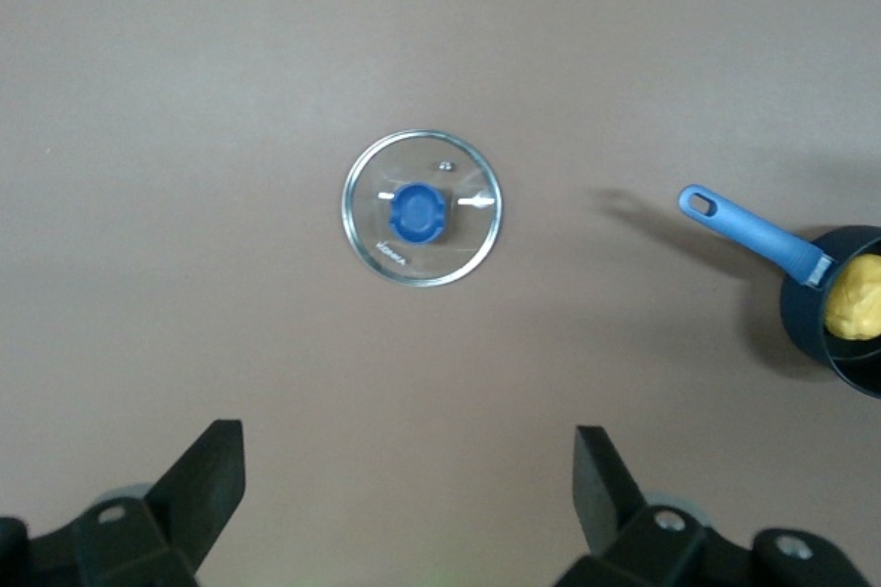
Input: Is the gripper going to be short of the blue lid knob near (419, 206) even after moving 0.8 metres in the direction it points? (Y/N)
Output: N
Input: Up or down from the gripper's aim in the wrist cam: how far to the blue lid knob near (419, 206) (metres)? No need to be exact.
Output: Approximately 0.07 metres up.
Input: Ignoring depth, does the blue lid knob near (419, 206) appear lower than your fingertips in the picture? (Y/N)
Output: N.
